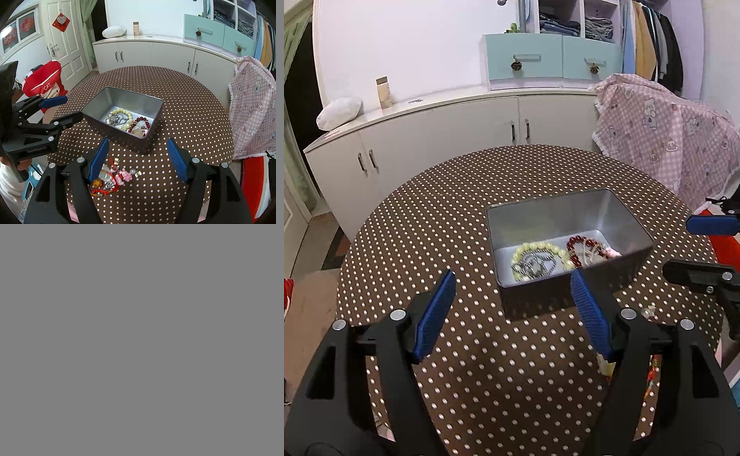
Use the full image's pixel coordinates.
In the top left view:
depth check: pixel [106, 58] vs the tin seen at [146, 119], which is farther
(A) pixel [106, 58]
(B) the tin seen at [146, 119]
(A)
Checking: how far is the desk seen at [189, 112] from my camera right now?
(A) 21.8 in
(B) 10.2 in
(B)
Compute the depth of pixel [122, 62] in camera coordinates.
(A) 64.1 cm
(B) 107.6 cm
(B)
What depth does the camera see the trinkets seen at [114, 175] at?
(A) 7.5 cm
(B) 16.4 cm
(B)
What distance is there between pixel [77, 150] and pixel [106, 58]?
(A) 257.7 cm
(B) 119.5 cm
(B)
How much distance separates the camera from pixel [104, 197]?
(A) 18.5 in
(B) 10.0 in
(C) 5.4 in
(C)
